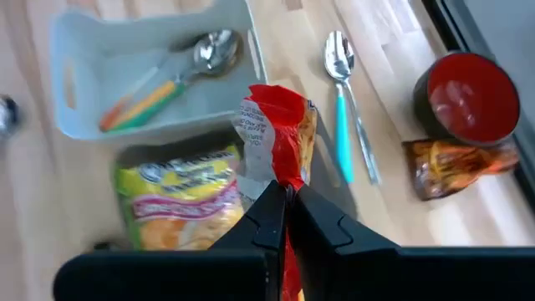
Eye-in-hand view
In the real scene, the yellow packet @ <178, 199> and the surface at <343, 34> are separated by 31.2 cm, point to point.
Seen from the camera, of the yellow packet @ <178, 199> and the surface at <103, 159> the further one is the surface at <103, 159>.
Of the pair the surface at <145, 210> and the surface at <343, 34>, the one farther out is the surface at <343, 34>.
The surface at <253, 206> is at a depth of 8.0 cm.
